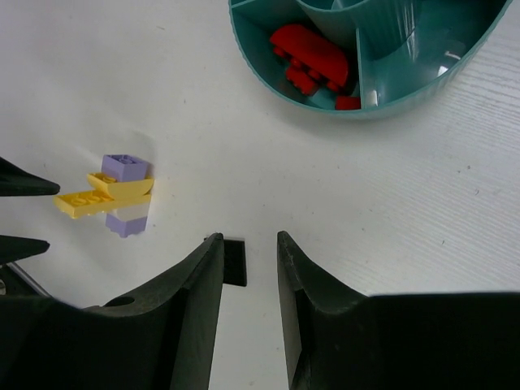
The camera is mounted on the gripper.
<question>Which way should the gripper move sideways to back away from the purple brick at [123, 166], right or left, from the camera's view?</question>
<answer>right</answer>
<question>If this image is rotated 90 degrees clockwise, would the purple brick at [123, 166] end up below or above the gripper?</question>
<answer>above</answer>
